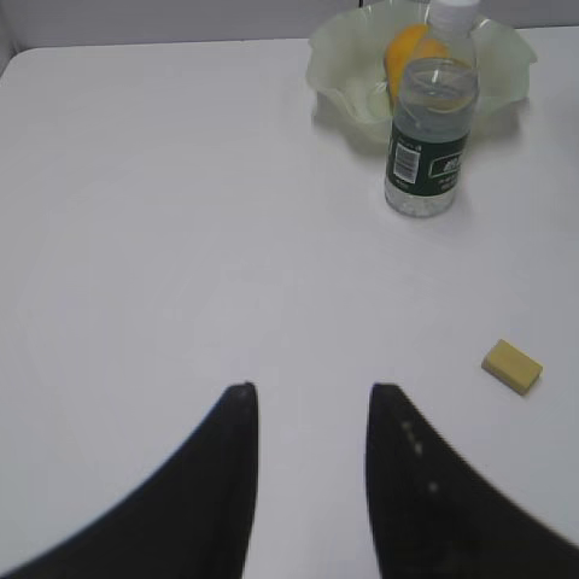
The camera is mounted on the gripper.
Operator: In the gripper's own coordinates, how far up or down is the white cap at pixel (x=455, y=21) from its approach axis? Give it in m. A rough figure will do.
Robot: Up: 0.09 meters.
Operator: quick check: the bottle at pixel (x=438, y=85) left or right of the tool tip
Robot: Right.
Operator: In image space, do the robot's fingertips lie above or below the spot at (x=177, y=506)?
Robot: Above.
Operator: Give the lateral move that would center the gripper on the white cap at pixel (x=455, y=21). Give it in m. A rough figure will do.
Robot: Right: 0.10 meters.
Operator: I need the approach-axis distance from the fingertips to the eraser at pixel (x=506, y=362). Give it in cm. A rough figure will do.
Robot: 24 centimeters.
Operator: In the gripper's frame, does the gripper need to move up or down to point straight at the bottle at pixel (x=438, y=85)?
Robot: Up.
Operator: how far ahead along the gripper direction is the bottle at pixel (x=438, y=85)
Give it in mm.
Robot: 330 millimeters.
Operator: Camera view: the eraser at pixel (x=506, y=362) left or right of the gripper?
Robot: Right.
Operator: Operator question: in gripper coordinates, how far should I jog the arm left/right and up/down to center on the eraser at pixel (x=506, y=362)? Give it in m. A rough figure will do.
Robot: Right: 0.13 meters, down: 0.12 meters.
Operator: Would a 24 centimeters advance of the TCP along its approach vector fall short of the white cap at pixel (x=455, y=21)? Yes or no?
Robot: Yes.
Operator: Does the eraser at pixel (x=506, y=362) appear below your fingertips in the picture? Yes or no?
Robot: No.
